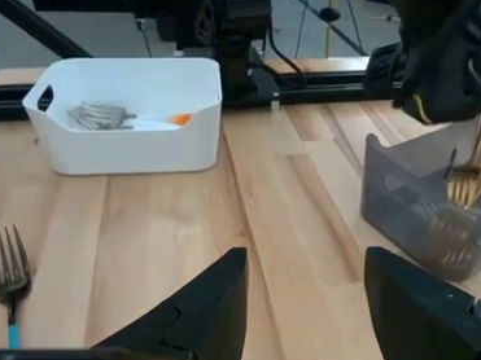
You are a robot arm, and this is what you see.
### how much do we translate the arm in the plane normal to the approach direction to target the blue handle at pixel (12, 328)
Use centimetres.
left by 19.6 centimeters, down by 14.0 centimeters

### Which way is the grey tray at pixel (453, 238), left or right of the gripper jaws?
right

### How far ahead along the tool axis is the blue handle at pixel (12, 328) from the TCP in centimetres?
14.6 centimeters

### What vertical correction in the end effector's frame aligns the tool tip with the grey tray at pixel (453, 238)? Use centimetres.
down by 9.9 centimeters

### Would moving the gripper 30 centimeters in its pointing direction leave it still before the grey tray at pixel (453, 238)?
no

